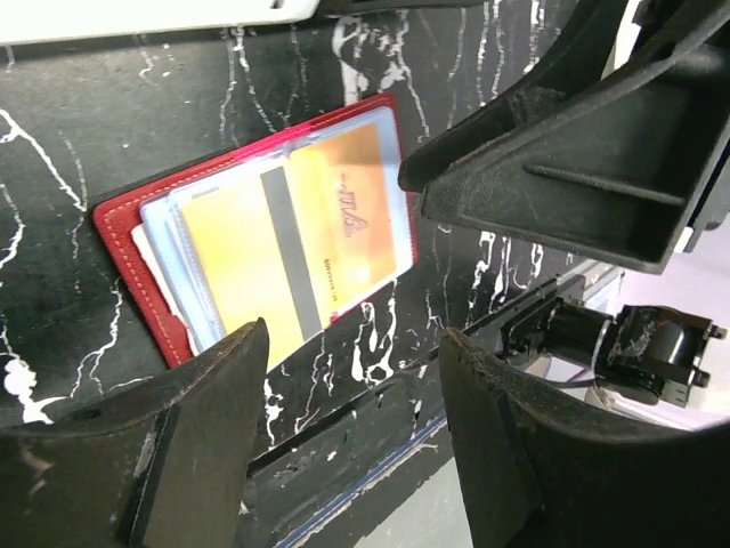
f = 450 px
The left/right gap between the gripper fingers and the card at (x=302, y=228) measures 24 mm left.
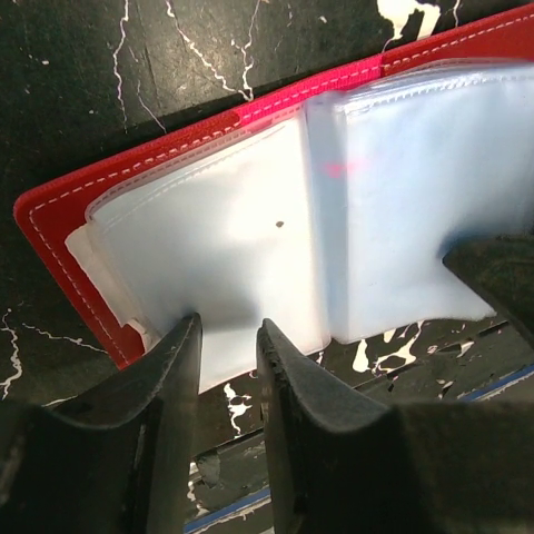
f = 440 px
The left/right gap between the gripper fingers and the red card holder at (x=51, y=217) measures 43 mm left.
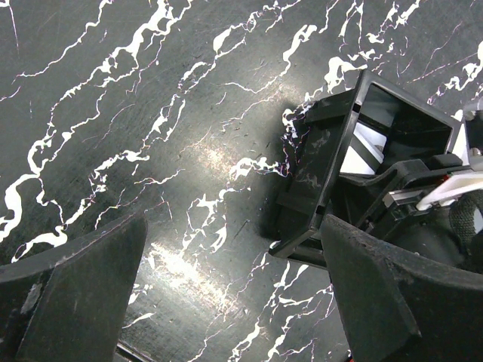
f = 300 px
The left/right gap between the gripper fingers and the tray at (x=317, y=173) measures 73 mm right.
